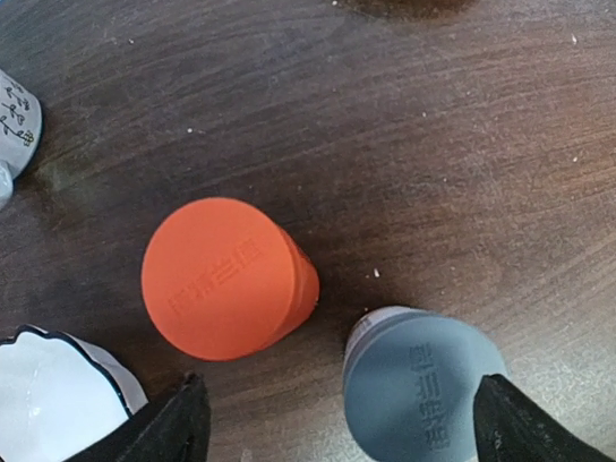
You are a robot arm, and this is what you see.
If a cord tied at the lens exactly reached the orange bottle located at (229, 283), would it be too short for the mug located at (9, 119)?
yes
If the camera may only move in a straight line, which of the mug or the orange bottle located at (229, 283) is the longer trip to bump?
the mug
Knock the orange bottle located at (229, 283) into the mug: which way does the mug go on camera, left or right?
left
Facing the same way as the lens, would the mug be off to your left or right?
left
Trimming the image from the bottom edge upward, which of the mug or the orange bottle located at (229, 283) stays visible longer?
the mug
